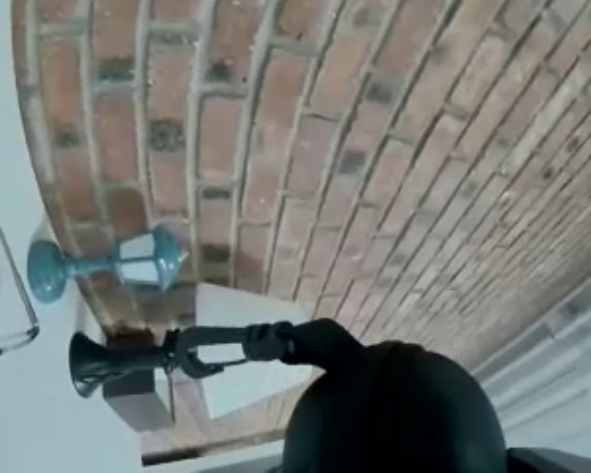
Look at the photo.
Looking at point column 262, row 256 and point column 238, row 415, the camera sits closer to point column 262, row 256.
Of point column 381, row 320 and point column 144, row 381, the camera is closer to point column 144, row 381.
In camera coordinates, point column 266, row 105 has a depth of 36 cm.
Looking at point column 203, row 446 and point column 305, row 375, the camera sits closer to point column 305, row 375.
